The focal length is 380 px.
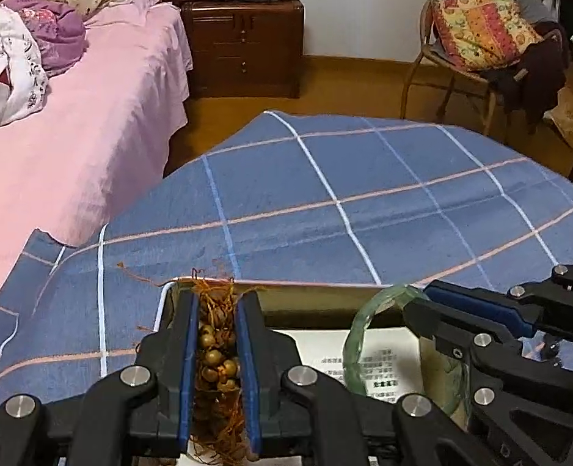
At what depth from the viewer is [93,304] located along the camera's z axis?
0.210 metres

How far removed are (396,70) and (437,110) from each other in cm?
50.0

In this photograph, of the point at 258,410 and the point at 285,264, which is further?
the point at 285,264

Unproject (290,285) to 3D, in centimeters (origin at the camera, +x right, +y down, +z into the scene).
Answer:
(0.2, 2.7, 19.5)

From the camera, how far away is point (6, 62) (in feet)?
2.131

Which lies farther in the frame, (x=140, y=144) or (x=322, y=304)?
(x=140, y=144)

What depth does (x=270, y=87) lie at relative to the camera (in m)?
1.668

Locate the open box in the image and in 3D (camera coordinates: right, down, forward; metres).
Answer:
(319, 295), at (0.018, 0.033, 0.200)

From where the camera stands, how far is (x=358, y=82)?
6.345 ft

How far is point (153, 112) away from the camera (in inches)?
34.95

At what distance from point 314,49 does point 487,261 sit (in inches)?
78.29

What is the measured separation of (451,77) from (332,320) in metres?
1.783

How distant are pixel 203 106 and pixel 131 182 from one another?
102.7 centimetres

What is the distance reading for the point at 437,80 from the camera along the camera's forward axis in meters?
1.774

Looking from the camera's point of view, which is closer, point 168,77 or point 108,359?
point 108,359

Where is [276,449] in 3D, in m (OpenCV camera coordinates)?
(0.000, 0.043, 0.066)

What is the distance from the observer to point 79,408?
6.2cm

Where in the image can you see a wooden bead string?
[215,365]

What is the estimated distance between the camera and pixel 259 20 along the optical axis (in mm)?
1438
